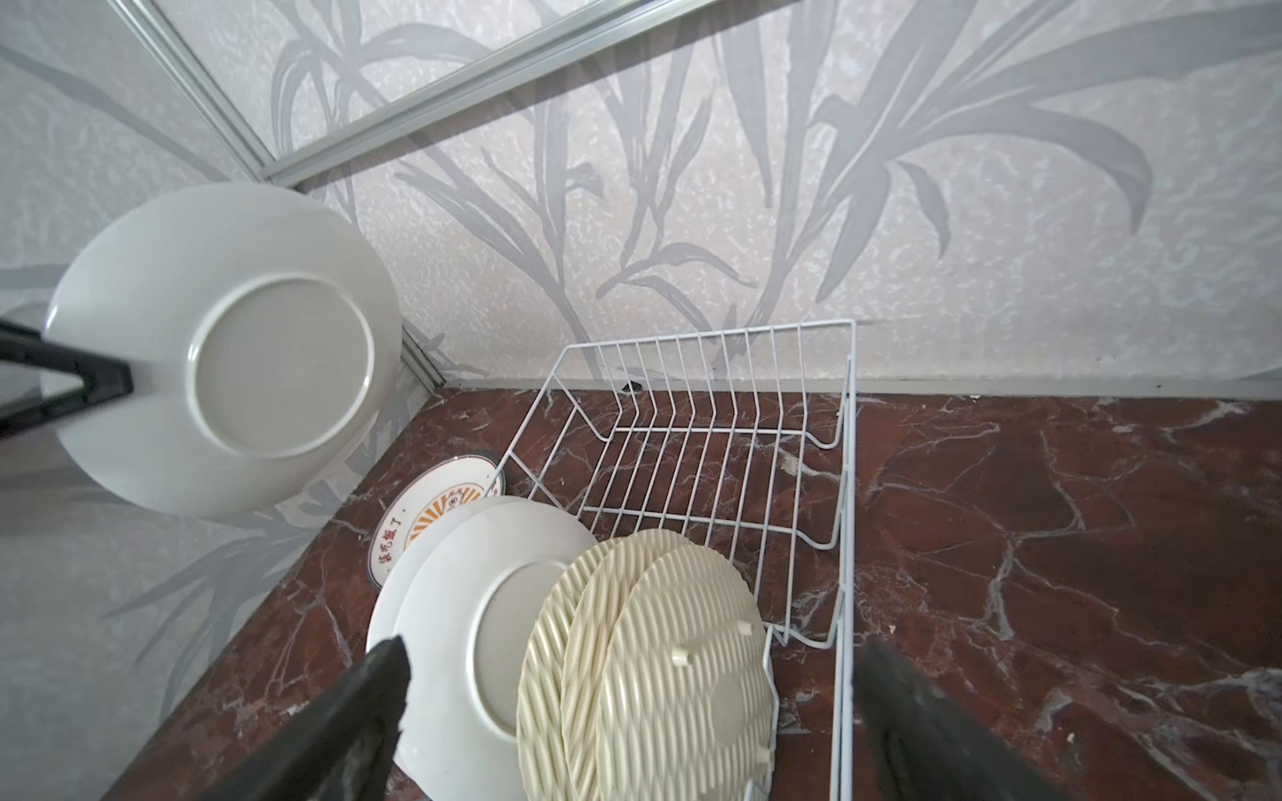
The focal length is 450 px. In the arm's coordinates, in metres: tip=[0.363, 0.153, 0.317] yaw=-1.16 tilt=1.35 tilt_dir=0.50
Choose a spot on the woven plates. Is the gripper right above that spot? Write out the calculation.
Woven plates: pixel (666, 659)
Where the gripper would land: below the picture
Gap right in the picture ≈ -0.042 m
Gap up in the picture ≈ 0.067 m
Picture right, in the arm's axes = (cos(yaw), sin(yaw)) = (cos(-1.16), sin(-1.16)) = (0.399, -0.917)
Picture up, in the arm's axes = (-sin(yaw), cos(yaw)) = (0.917, 0.399)
Move = gap right × picture right + gap up × picture up = -0.042 × (0.399, -0.917) + 0.067 × (0.917, 0.399) = (0.045, 0.065) m
Goal = tip + move = (0.363, 0.153) + (0.045, 0.065) = (0.408, 0.218) m
Distance to move = √(0.045² + 0.065²) = 0.079 m
Lined up (within 0.02 m)? 0.079 ≥ 0.02, so no
